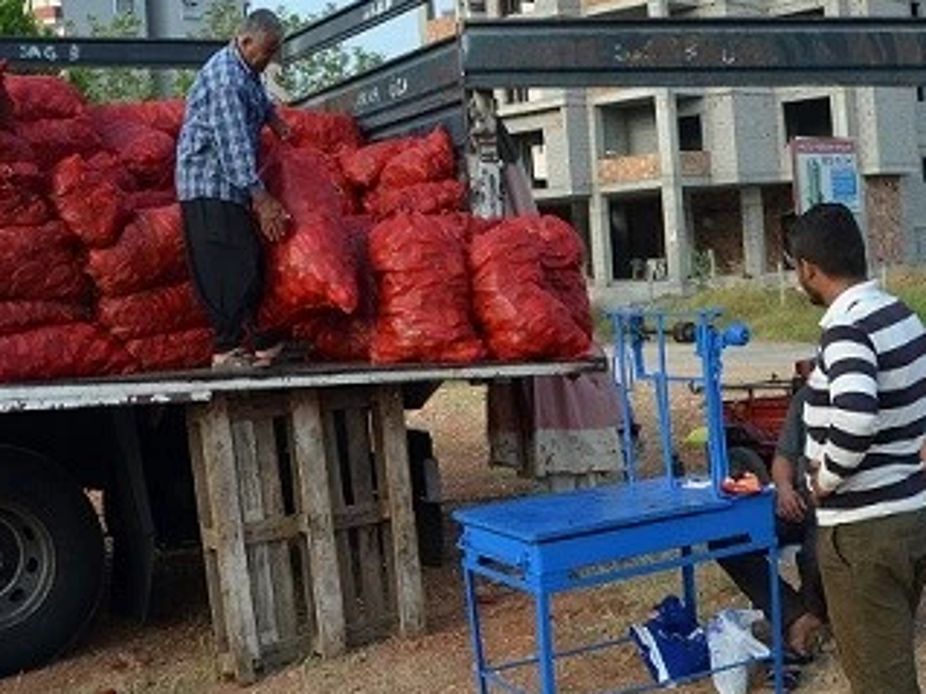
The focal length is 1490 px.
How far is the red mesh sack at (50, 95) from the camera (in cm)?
675.4
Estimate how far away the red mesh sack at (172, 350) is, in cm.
625.0
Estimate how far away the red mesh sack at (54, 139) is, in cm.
657.8
